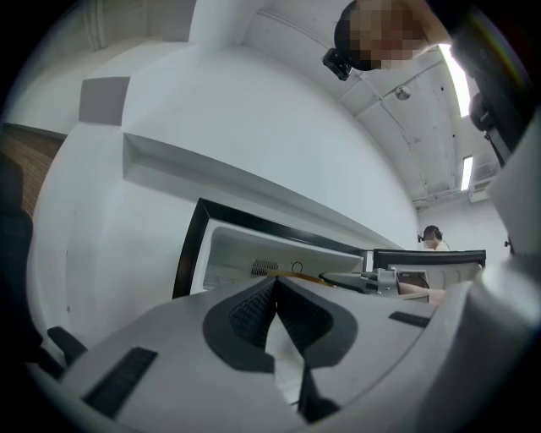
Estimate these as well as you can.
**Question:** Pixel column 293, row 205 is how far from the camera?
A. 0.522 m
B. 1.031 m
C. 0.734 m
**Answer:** C

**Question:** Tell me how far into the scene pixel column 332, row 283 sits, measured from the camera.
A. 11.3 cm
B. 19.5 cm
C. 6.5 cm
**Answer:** B

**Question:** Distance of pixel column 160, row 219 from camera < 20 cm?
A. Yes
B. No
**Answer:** B

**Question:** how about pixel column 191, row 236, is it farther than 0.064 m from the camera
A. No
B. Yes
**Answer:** B

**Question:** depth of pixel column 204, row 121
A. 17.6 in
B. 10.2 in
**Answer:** A

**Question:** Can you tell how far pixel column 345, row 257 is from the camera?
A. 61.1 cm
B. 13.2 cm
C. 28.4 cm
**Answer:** C

